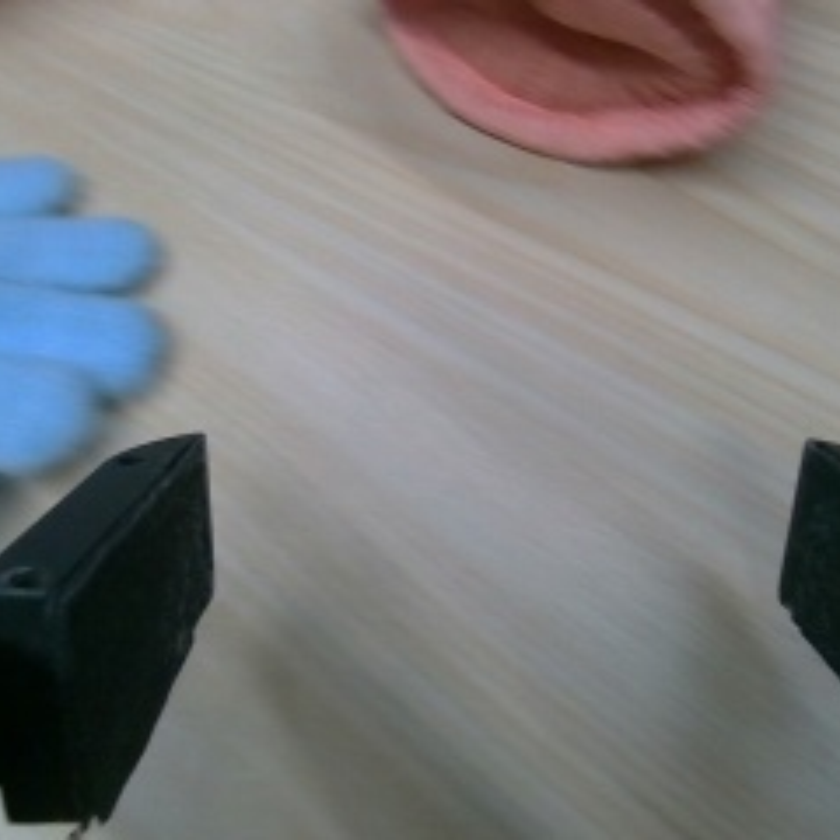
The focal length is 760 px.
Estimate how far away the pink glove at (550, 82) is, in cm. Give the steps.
True span: about 7.1 cm
Edges: (421, 82), (768, 82)
Span in the image = 768 - 421 = 347 px
Distance from the camera = focal length * true span / span in the image = 760 * 7.1 / 347 = 15.6 cm
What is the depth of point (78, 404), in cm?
12.3
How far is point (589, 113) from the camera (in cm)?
15.6
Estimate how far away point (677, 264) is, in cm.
14.6
